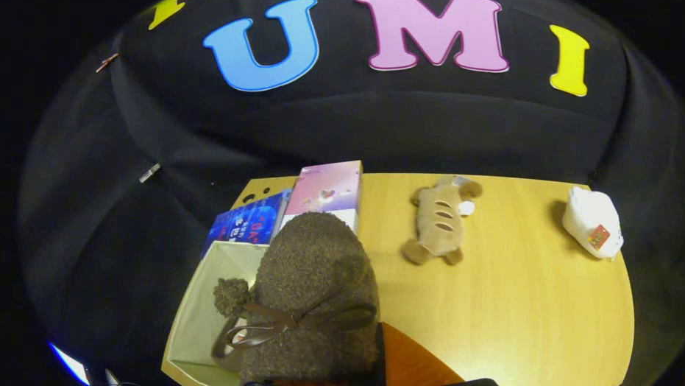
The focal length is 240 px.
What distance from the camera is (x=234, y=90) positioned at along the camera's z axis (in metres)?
0.639

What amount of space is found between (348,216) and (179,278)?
0.919 meters

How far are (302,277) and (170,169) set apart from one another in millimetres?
1081

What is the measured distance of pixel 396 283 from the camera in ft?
1.413

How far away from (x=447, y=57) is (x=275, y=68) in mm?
443

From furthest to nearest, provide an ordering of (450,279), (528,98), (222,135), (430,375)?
(222,135), (528,98), (450,279), (430,375)

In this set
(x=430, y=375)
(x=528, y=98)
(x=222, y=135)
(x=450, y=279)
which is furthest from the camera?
(x=222, y=135)

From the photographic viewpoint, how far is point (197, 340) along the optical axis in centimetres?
31.6

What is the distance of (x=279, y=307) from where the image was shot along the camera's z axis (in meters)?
0.114

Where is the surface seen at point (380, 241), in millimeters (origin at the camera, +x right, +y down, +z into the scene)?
(85, 124, 521)

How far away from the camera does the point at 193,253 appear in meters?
0.957

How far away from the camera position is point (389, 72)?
53.7 cm

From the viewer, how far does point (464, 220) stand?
1.660ft

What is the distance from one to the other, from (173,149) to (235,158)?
0.309 meters

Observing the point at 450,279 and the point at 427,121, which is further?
the point at 427,121

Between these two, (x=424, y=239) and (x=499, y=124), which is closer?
(x=424, y=239)

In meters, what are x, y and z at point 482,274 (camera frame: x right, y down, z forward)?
(0.274, 0.176, 0.391)

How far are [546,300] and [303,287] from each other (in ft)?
1.564

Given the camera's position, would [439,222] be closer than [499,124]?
Yes

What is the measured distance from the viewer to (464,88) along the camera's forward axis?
0.520m

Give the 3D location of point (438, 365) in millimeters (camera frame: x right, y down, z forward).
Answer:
(40, 84, 72)

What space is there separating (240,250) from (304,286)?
331mm

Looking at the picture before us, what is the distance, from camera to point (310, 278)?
12.7 centimetres
